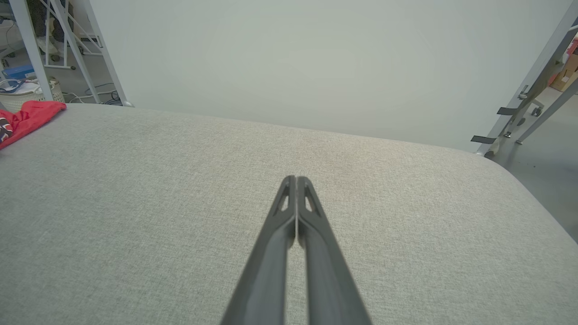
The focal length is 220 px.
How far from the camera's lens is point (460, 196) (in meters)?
0.317

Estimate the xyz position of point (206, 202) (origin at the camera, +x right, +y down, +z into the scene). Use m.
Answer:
(-0.099, 0.050, 0.271)

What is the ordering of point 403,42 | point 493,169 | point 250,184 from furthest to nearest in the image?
point 403,42
point 493,169
point 250,184

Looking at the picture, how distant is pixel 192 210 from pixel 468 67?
0.674 meters

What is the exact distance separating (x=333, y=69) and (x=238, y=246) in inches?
20.27

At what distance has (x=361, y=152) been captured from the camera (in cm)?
39.0

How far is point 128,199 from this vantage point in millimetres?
268

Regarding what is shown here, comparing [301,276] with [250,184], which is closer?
[301,276]

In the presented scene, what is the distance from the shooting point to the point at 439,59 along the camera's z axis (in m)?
0.523

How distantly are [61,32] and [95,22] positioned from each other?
6.655ft

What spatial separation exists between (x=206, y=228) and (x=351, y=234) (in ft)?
0.532

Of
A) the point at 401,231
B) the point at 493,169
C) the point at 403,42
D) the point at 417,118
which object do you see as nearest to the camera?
the point at 401,231

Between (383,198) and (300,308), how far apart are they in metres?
0.176

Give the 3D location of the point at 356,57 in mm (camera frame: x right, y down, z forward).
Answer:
(173, -264, 555)

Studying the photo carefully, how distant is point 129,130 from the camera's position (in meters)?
0.393

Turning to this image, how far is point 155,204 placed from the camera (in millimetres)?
265

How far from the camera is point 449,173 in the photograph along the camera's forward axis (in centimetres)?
36.1

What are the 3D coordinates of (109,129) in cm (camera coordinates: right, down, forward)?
(-32.3, -5.8, 39.2)

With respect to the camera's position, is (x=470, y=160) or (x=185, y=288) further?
(x=470, y=160)

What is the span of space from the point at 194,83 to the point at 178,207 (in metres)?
0.536

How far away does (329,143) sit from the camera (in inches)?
16.23

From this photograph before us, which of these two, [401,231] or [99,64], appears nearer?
[401,231]

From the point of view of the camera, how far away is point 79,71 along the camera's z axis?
5.851ft
